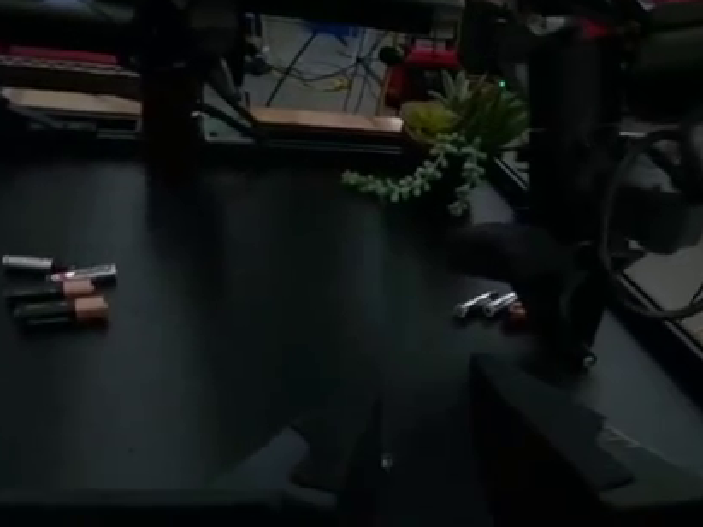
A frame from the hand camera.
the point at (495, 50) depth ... 0.35 m
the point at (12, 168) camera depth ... 0.50 m
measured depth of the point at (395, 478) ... 0.28 m
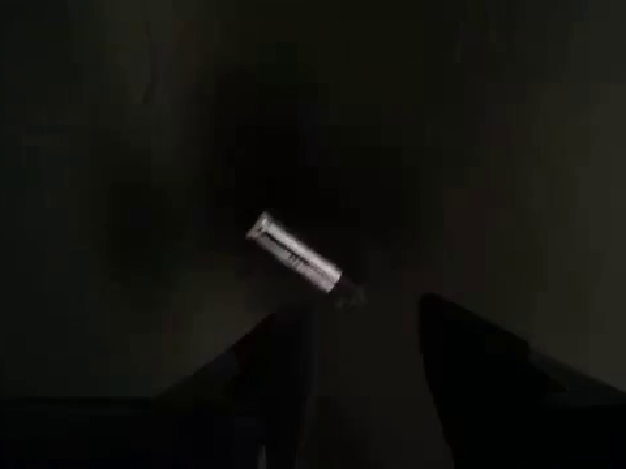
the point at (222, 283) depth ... 0.13 m
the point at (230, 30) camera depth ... 0.12 m
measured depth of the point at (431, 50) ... 0.13 m
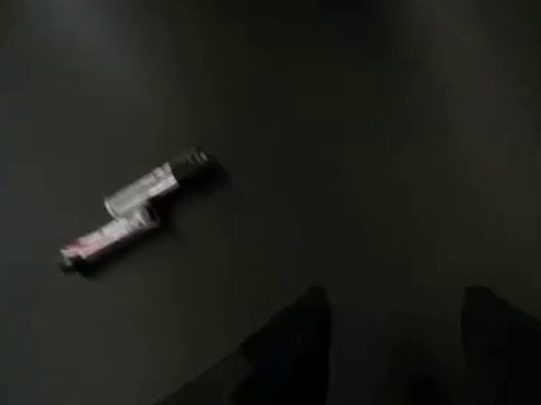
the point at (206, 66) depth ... 0.21 m
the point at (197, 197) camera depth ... 0.19 m
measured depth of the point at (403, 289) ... 0.14 m
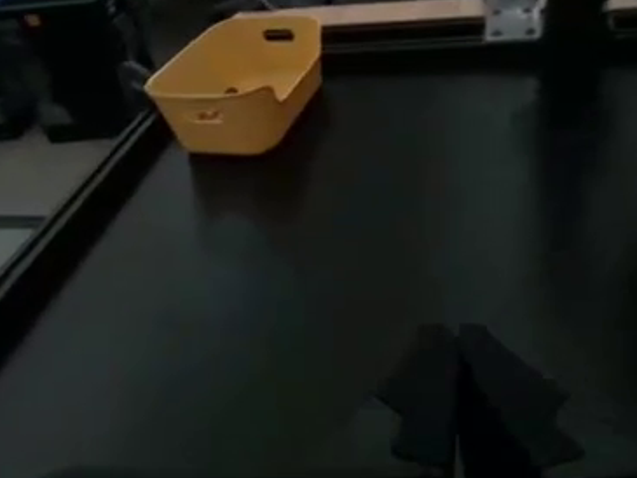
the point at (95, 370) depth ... 0.32 m
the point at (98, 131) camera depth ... 2.46 m
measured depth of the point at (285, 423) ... 0.27 m
